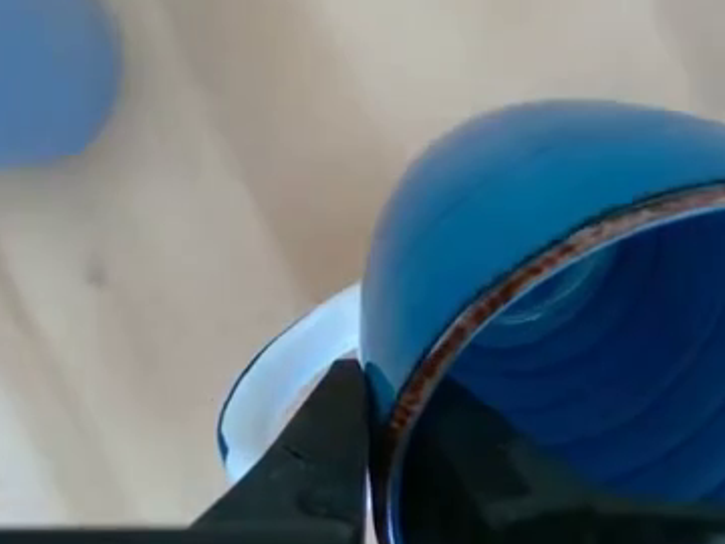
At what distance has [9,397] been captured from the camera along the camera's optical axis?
0.771 ft

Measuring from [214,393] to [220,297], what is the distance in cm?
3.5

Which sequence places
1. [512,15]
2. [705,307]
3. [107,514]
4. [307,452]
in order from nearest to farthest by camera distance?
[307,452], [705,307], [512,15], [107,514]

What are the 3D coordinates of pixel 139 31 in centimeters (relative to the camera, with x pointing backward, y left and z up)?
(-21.8, 7.6, 8.2)

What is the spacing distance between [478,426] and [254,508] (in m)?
0.031

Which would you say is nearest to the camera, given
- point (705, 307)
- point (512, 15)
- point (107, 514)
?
point (705, 307)

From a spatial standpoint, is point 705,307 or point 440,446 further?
point 705,307

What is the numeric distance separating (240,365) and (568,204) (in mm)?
165

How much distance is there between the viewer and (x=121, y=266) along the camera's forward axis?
226 mm

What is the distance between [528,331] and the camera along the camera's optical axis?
158 millimetres

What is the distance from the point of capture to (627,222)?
0.240 feet

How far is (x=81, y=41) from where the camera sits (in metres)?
0.180

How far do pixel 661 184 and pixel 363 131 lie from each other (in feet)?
0.484

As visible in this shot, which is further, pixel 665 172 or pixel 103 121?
pixel 103 121

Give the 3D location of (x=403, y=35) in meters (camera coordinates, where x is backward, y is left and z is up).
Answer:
(-0.212, -0.013, 0.076)

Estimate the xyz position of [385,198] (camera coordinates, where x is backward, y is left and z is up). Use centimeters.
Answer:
(-21.7, -0.7, 2.4)

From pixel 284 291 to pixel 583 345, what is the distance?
0.105m

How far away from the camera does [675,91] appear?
208 mm

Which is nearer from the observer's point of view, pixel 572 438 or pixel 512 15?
pixel 572 438

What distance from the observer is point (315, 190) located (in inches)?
8.61

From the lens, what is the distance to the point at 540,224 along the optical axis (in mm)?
81

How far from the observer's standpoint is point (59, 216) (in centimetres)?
22.6
